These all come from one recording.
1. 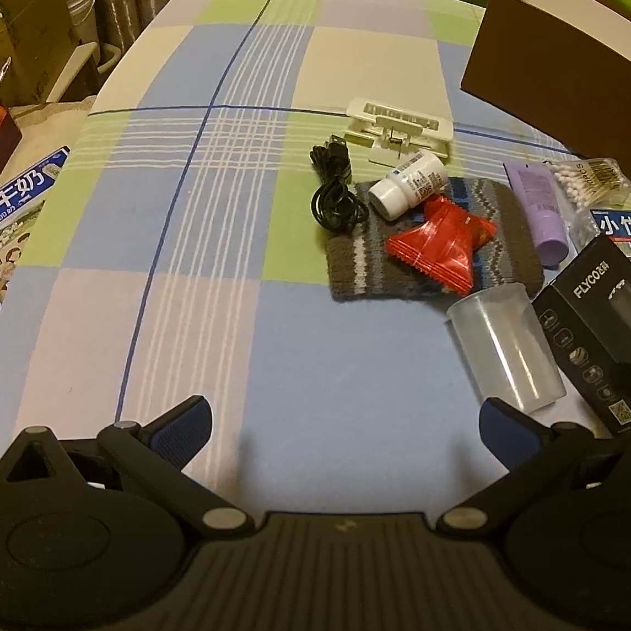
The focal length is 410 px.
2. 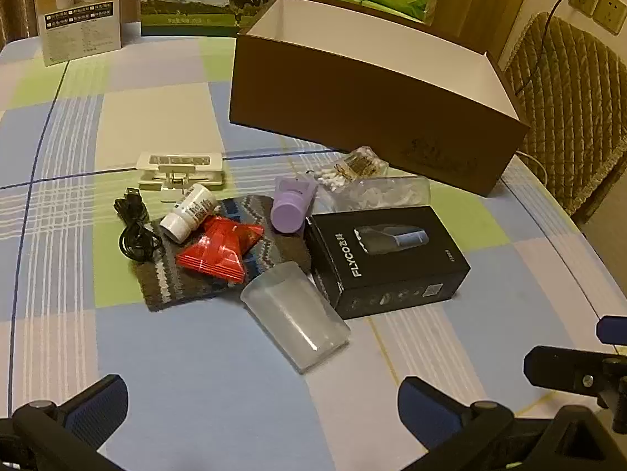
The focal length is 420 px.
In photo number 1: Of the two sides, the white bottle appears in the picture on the right.
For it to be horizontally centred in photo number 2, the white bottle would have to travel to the right.
